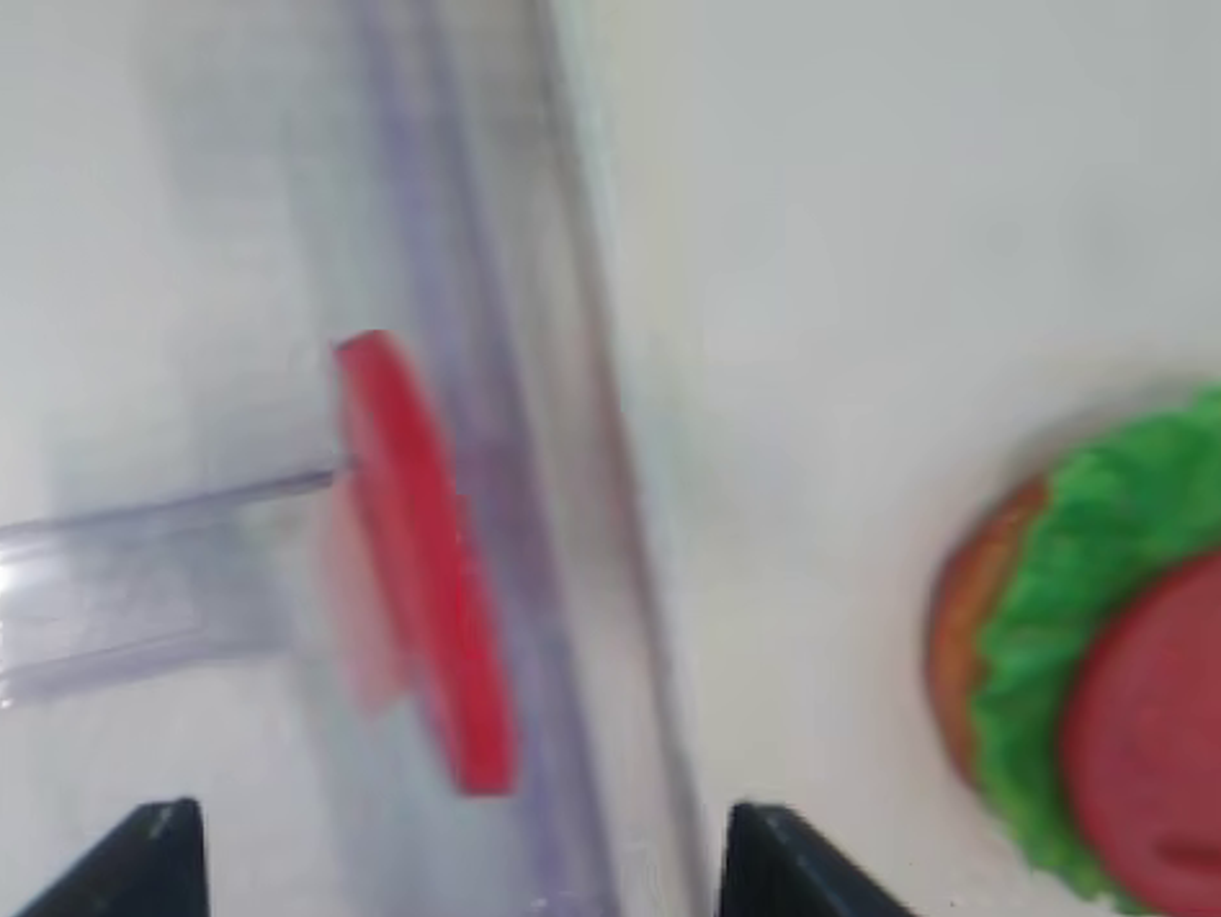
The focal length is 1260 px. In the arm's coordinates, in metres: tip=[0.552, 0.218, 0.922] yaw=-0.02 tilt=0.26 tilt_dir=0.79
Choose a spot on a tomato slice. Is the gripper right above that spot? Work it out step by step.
Tomato slice: at (1168, 740)
Where the gripper would land: (363, 634)
Error right in the image: about 0.170 m
Error up in the image: about -0.037 m
Image right, in the arm's axes = (cos(yaw), sin(yaw)) = (cos(-0.02), sin(-0.02)) = (1.000, -0.020)
Image up, in the arm's axes = (-sin(yaw), cos(yaw)) = (0.020, 1.000)
Move = error right * image right + error up * image up = 0.170 * (1.000, -0.020) + (-0.037) * (0.020, 1.000) = (0.169, -0.040) m
Target = tip + move = (0.552, 0.218) + (0.169, -0.040) = (0.721, 0.178) m
Distance to move = sqrt(0.169^2 + (-0.040)^2) = 0.174 m
Lined up (within 0.02 m)? 0.174 >= 0.02, so no
